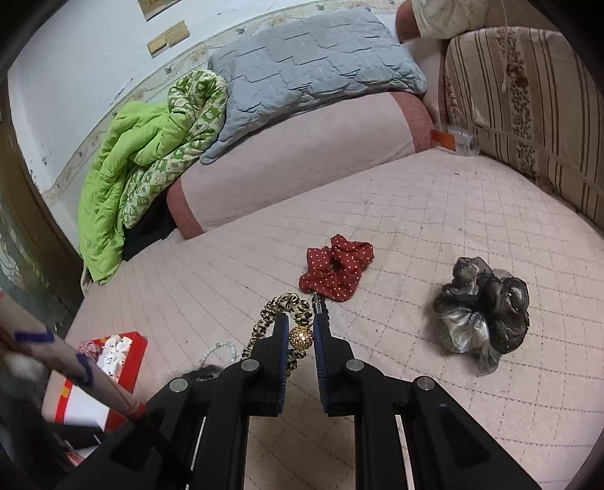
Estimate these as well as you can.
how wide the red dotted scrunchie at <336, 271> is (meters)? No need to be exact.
about 0.07 m
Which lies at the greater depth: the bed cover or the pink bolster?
the pink bolster
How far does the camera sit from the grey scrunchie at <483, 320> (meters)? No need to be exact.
about 0.14 m
